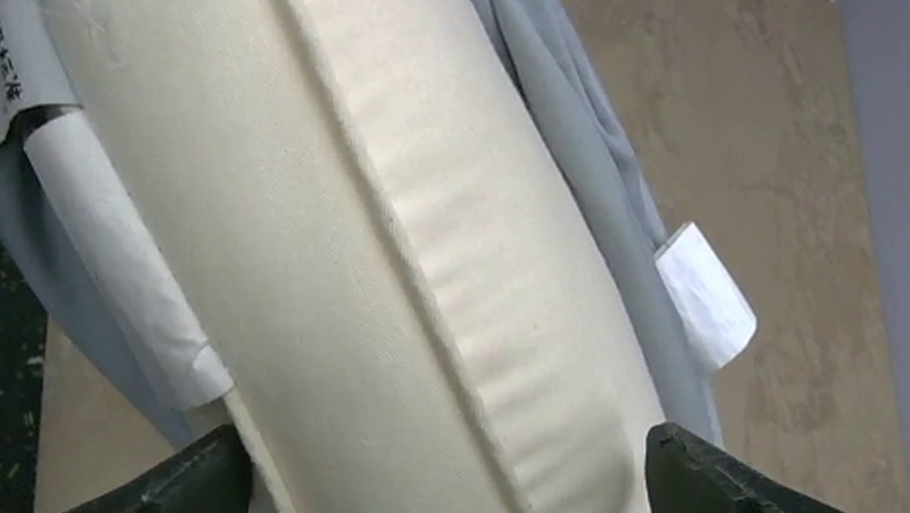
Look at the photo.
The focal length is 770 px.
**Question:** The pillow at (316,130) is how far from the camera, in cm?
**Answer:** 11.7

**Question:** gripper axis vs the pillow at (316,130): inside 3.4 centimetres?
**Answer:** No.

